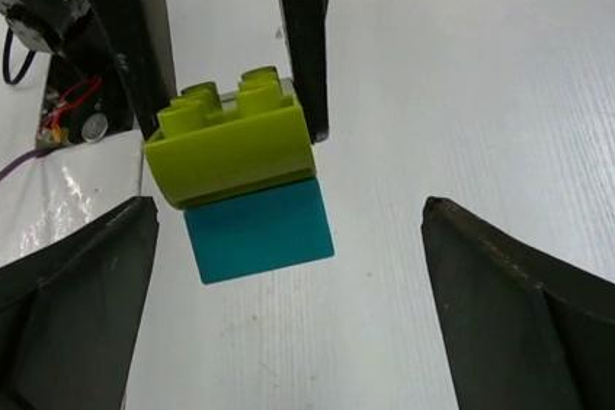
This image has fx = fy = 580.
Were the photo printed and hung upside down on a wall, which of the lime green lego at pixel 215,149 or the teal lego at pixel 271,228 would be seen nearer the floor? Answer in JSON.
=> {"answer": "the lime green lego"}
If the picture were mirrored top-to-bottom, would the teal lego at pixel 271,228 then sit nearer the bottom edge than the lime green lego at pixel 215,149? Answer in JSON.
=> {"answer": "no"}
